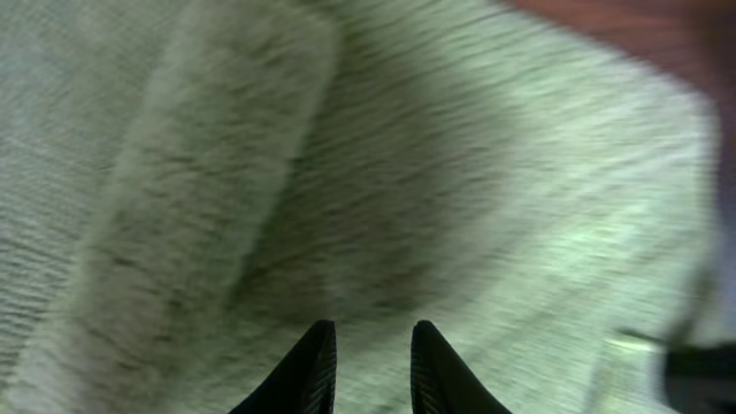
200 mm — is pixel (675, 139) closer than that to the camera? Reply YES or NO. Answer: YES
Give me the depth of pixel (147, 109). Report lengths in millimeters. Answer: 90 mm
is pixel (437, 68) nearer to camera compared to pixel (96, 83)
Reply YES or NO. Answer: NO
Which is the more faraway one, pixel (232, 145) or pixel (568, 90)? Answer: Pixel (568, 90)
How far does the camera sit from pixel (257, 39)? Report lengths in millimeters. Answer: 96 mm
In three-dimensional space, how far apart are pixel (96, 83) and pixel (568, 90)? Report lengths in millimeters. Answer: 134 mm
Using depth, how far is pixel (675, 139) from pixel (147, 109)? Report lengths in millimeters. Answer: 170 mm
